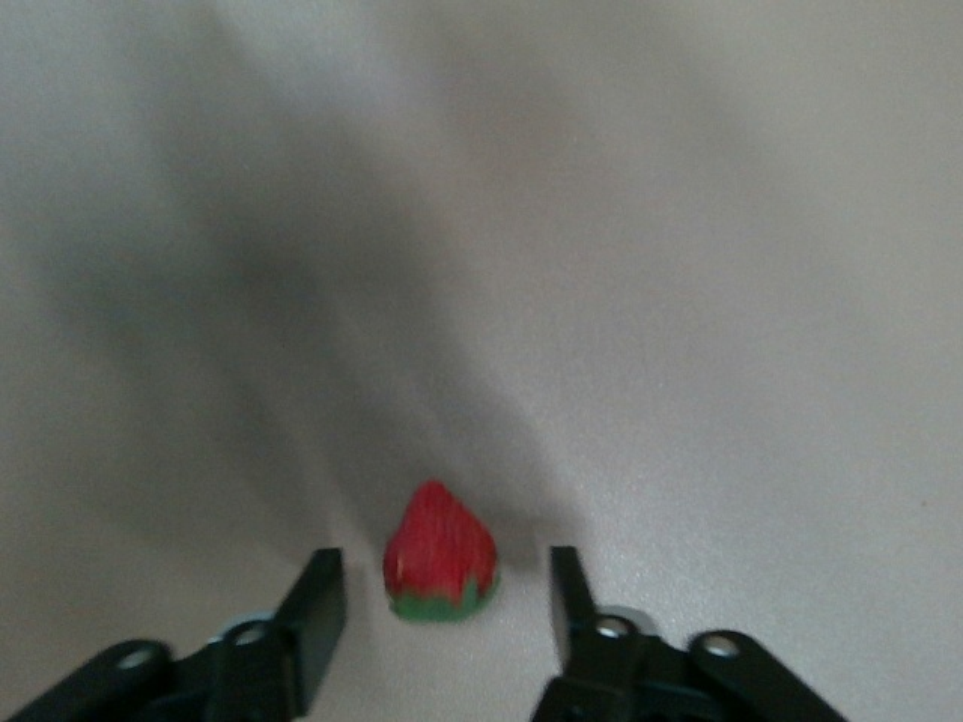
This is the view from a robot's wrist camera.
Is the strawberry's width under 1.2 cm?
No.
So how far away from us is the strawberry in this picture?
Around 14.6 cm.
